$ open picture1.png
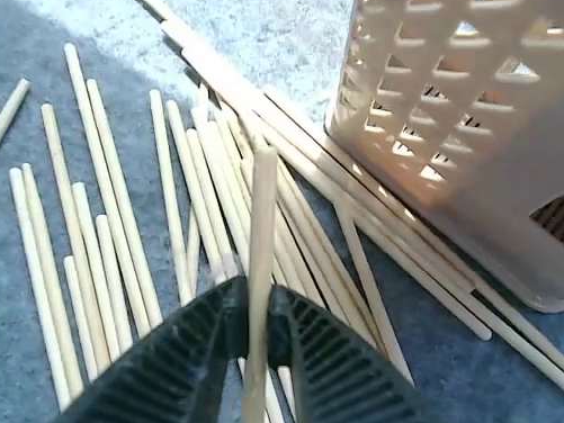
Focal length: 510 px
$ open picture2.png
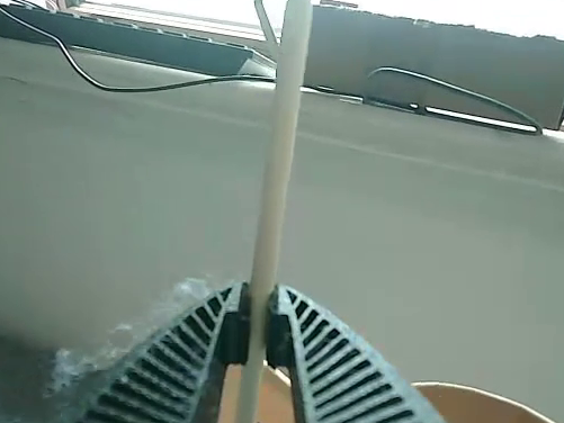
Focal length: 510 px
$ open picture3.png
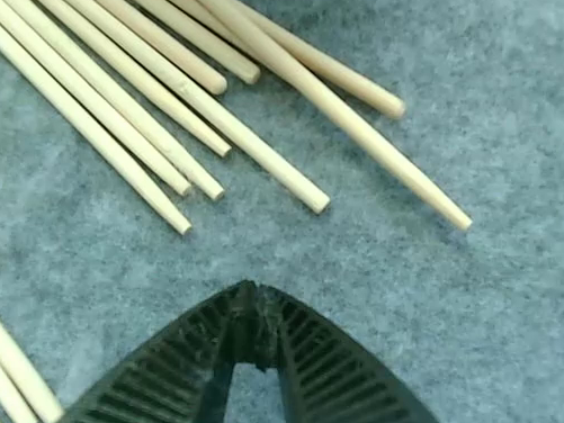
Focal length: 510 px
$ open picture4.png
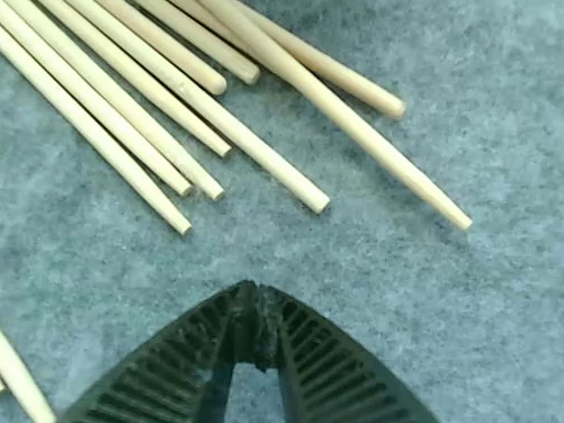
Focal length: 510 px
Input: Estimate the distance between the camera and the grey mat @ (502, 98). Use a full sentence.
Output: The photo places the grey mat @ (502, 98) at a depth of 6 in.
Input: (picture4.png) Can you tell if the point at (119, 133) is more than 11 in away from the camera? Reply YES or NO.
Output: NO
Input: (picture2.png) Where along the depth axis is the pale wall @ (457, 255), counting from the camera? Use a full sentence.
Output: The range from the camera to the pale wall @ (457, 255) is 14 in.
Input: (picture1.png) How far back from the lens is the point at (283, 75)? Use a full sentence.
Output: The camera's distance to the point at (283, 75) comes out to 10 in.
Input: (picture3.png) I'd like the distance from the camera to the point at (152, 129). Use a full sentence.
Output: From where the picture was taken, the point at (152, 129) is about 6 in away.
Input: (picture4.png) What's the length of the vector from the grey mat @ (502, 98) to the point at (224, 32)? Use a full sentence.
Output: The vector from the grey mat @ (502, 98) to the point at (224, 32) has a length of 3 in.
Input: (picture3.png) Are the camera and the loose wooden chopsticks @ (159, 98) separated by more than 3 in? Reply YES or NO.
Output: YES
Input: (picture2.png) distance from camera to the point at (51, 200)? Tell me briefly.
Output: The point at (51, 200) sits 17 in from the camera.
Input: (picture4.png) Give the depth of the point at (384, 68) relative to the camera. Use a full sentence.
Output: In camera coordinates, the point at (384, 68) has a depth of 6 in.
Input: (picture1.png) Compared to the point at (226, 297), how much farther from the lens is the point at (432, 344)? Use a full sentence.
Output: Relative to the camera, the point at (432, 344) is deeper than the point at (226, 297) by 4 in.
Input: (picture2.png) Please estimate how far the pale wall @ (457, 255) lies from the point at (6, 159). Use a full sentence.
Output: In the real scene, the pale wall @ (457, 255) and the point at (6, 159) are separated by 15 in, point to point.
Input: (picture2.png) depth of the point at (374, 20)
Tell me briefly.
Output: The point at (374, 20) is at a depth of 12 in.
